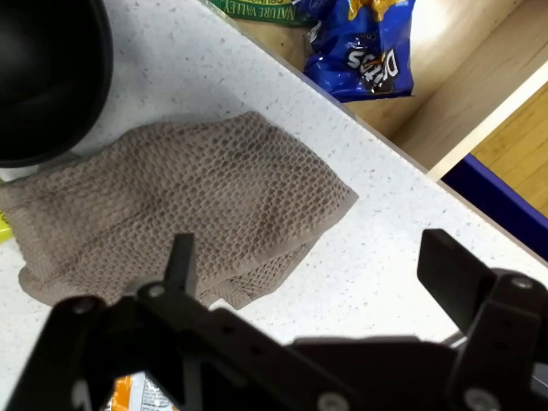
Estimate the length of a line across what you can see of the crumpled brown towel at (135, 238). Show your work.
True size ≈ 21.0 cm
Edge pixels: (21, 284), (325, 163)
Apparent size = √((325 − 21)² + (284 − 163)²) = 327 px
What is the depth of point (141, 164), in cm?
23.2
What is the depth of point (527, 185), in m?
1.220
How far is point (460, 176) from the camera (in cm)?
70.1
